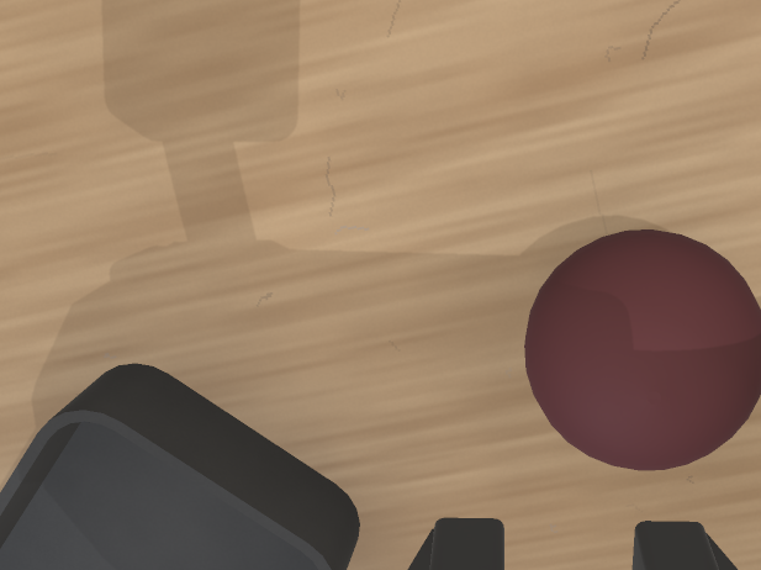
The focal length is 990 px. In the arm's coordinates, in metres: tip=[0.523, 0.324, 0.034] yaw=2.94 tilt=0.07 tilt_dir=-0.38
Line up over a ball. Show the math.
Ball: at (646, 349)
Going straight down, the gripper lands at: (568, 311)
Offset right in the picture ≈ 0.016 m
Offset up in the picture ≈ -0.004 m
Picture right, in the arm's axes = (cos(yaw), sin(yaw)) = (cos(2.94), sin(2.94)) = (-0.980, 0.200)
Picture up, in the arm's axes = (-sin(yaw), cos(yaw)) = (-0.200, -0.980)
Move = offset right · picture right + offset up · picture up = 0.016 · (-0.980, 0.200) + (-0.004) · (-0.200, -0.980) = (-0.015, 0.007) m
Target = tip + move = (0.523, 0.324) + (-0.015, 0.007) = (0.508, 0.331) m
Distance to move = √((-0.015)² + 0.007²) = 0.017 m
Already lined up (within 0.02 m)? 0.017 < 0.02, so yes
